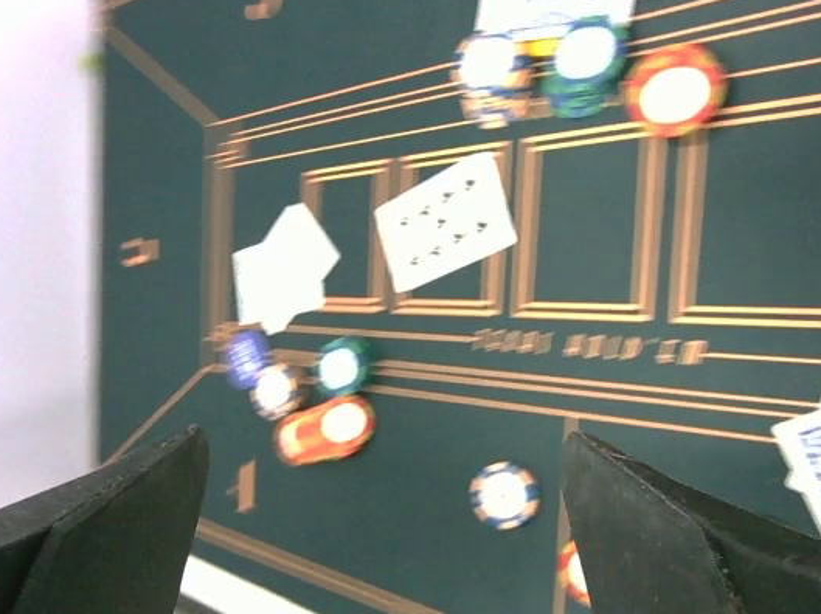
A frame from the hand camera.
Would the red-and-yellow chip seen at (x=674, y=87) be cut away before the middle if you cropped the photo bit by bit from its right side?
A) no
B) yes
B

If you stood behind the camera looking the way it points, which hand would be on the side of the red-and-yellow chip seen at (x=674, y=87): left or right?
A) left
B) right
B

